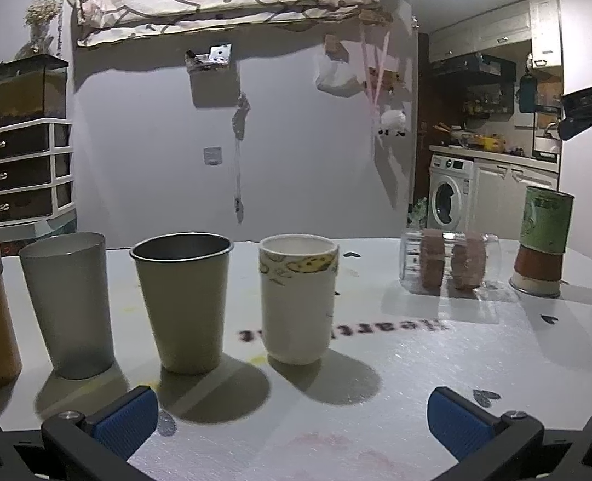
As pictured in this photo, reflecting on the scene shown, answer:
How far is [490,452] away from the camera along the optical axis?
0.232 ft

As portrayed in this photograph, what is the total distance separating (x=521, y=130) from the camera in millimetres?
2693

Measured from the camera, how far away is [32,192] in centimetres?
96.7

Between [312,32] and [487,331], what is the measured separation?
1106 mm

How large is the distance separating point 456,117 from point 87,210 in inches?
126.60

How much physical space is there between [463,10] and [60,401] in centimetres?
313.6

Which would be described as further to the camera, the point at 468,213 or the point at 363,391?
the point at 468,213

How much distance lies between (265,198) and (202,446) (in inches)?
43.44

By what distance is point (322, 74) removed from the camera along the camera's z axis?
1.225 meters

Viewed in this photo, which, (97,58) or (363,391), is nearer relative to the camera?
(363,391)

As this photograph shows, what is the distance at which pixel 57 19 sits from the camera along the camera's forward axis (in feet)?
3.324

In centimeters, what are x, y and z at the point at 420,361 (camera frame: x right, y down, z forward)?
(11.2, 10.5, 33.9)

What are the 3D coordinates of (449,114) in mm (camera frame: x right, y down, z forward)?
(1372, -1170, 3388)

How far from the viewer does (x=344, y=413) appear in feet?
0.890

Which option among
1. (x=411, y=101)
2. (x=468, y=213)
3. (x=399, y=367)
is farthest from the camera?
(x=468, y=213)

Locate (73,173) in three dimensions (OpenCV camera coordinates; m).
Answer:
(-0.718, -0.236, 1.181)

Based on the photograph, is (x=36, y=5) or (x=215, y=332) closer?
(x=215, y=332)

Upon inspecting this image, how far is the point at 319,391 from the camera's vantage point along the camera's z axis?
0.297 meters

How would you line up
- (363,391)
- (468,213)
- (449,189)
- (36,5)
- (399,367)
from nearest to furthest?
(363,391) → (399,367) → (36,5) → (468,213) → (449,189)

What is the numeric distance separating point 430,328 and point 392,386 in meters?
0.122

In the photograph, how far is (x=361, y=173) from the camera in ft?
4.351

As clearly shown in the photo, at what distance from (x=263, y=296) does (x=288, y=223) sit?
1.015m

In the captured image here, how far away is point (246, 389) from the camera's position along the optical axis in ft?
0.976
